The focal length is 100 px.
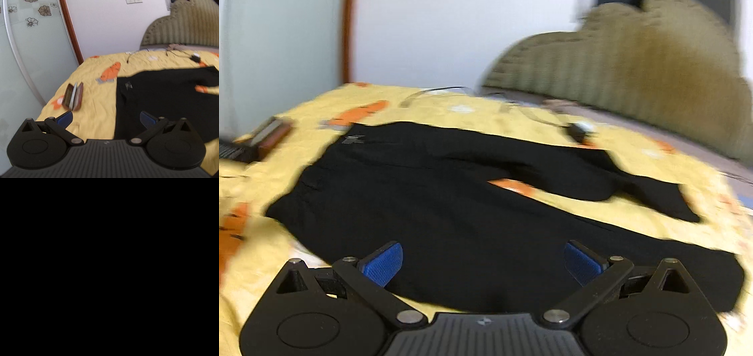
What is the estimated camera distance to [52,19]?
0.763 m

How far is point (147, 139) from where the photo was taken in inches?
2.38

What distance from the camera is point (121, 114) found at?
278mm

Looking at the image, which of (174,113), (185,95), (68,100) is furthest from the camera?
(68,100)

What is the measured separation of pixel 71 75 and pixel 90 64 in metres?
0.167

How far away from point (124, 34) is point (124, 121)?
101.3cm

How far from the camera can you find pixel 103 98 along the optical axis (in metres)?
0.383

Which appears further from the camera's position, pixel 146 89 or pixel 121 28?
pixel 121 28

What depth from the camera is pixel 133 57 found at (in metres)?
0.658

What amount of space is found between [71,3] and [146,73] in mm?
1182

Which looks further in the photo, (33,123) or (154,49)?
(154,49)

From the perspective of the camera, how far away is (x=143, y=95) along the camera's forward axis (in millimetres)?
319

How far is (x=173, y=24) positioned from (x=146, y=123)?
1188 mm

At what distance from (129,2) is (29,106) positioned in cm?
130.1

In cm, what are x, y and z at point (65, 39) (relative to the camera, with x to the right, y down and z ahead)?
(-46.5, -54.1, 100.3)

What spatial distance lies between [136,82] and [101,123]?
208 millimetres

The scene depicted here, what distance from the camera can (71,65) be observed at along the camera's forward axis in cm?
111.8

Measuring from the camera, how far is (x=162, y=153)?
4.2 centimetres

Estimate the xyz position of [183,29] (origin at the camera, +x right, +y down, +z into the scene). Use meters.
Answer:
(0.861, -0.639, 0.760)

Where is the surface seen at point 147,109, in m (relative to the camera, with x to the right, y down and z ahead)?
(0.118, 0.067, 0.271)

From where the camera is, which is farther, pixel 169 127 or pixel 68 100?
pixel 68 100

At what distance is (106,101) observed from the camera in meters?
0.367

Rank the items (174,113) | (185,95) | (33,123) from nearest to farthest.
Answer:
(33,123) < (174,113) < (185,95)
